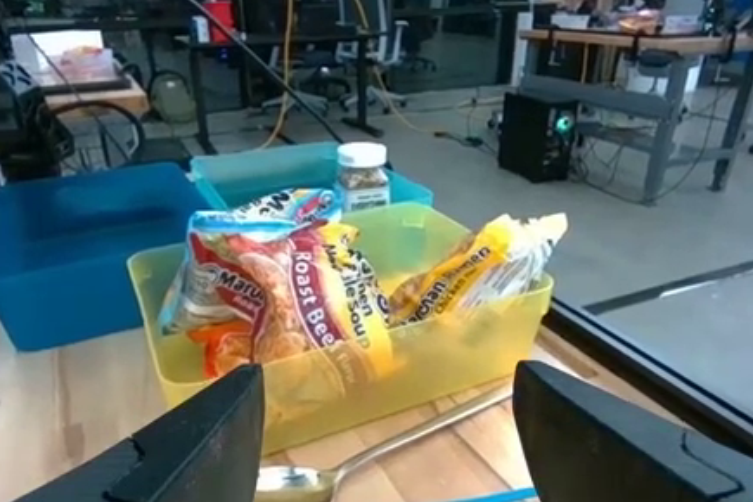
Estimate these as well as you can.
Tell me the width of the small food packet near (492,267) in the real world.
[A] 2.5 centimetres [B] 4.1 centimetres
[B]
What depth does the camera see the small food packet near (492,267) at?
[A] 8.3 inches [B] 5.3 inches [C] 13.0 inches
[C]
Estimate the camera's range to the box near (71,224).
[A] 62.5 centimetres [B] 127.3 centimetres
[A]
